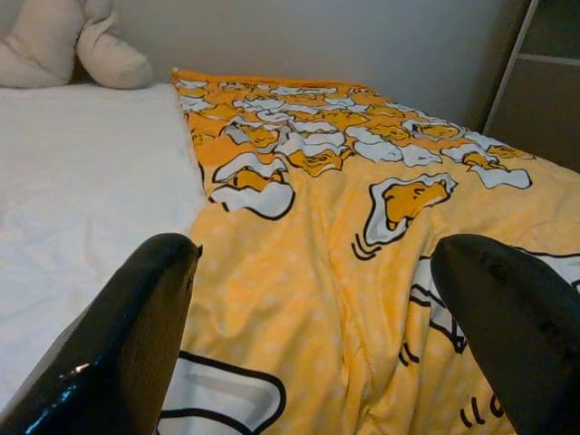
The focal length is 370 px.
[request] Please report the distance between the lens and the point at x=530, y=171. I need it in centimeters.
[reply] 73.3 cm
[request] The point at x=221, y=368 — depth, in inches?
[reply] 12.1 in
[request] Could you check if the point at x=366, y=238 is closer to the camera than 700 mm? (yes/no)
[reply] yes
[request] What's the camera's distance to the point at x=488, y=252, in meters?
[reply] 0.082 m
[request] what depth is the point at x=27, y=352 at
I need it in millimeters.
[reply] 298 mm
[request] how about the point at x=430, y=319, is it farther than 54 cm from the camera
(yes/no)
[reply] no
